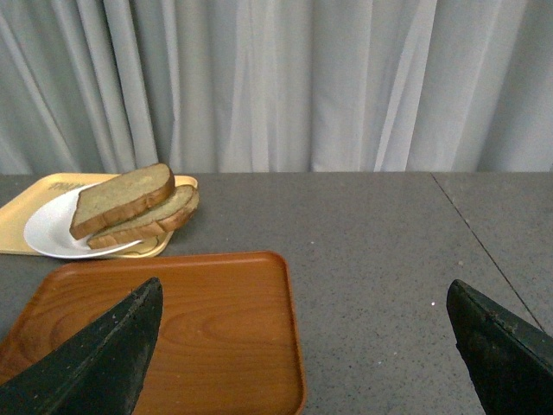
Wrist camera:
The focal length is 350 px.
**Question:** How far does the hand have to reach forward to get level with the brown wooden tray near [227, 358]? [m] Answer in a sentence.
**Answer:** The approach-axis offset between the TCP and the brown wooden tray near [227, 358] is 0.15m.

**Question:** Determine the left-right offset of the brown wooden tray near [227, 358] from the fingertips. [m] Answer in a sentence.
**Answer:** The side-to-side move that centers the gripper on the brown wooden tray near [227, 358] is 0.06m left.

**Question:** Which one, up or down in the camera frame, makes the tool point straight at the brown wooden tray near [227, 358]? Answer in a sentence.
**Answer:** Seen from the hand camera, aiming at the brown wooden tray near [227, 358] calls for a shift down.

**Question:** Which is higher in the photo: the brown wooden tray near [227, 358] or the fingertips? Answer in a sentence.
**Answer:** The fingertips are higher in the photo.

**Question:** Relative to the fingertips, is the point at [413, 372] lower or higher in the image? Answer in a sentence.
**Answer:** In the image, the point at [413, 372] appears lower than the fingertips.

